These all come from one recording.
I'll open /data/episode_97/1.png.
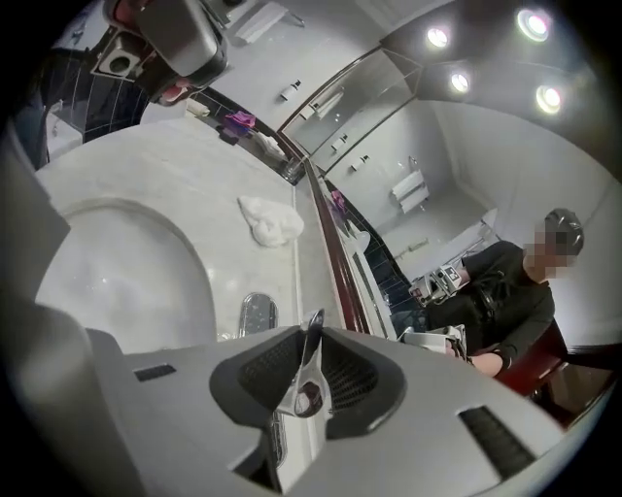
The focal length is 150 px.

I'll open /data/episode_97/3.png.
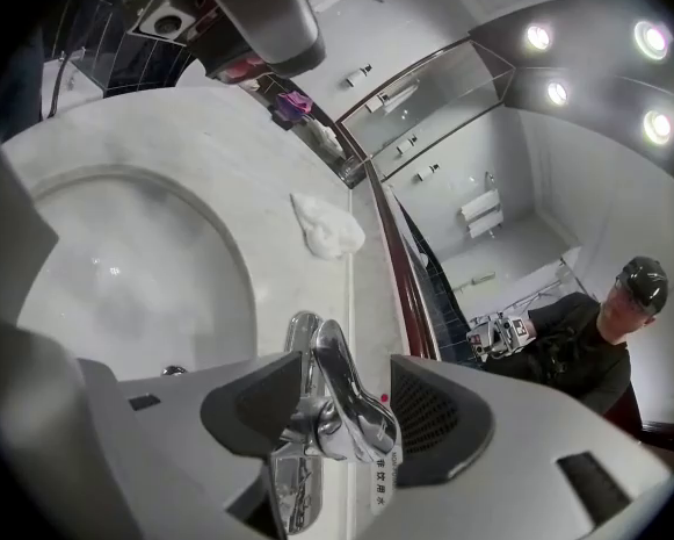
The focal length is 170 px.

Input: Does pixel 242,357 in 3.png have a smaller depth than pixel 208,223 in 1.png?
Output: Yes.
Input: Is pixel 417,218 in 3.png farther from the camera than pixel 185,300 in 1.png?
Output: Yes.
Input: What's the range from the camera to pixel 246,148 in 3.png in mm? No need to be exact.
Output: 307 mm.
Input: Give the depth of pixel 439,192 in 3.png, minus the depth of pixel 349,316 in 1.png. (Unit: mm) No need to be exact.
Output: 966 mm.
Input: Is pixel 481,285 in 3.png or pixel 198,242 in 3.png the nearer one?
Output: Pixel 198,242 in 3.png.
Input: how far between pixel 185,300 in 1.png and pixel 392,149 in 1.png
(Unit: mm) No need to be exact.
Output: 1576 mm.
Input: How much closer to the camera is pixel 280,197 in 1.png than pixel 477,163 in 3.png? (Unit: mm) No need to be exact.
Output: 413 mm.
